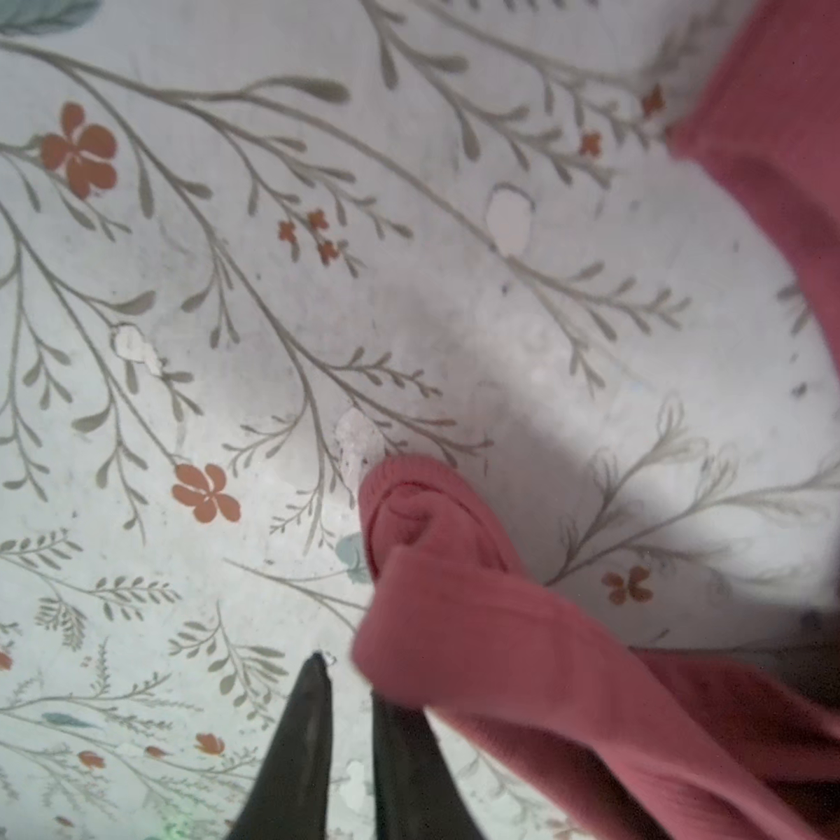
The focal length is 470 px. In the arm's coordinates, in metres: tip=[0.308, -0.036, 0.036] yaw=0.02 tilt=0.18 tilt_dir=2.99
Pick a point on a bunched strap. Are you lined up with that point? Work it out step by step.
Bunched strap: at (423, 523)
Going straight down, the gripper lands at: (377, 583)
Gap right in the image ≈ 0.010 m
Gap up in the image ≈ 0.022 m
Image right, in the arm's axes = (cos(yaw), sin(yaw)) = (cos(0.02), sin(0.02)) = (1.000, 0.020)
Image up, in the arm's axes = (-sin(yaw), cos(yaw)) = (-0.020, 1.000)
Move = gap right · image right + gap up · image up = 0.010 · (1.000, 0.020) + 0.022 · (-0.020, 1.000) = (0.010, 0.022) m
New position = tip + move = (0.308, -0.036) + (0.010, 0.022) = (0.318, -0.014) m
Distance to move = √(0.010² + 0.022²) = 0.024 m
Lined up (within 0.02 m)? 0.024 ≥ 0.02, so no
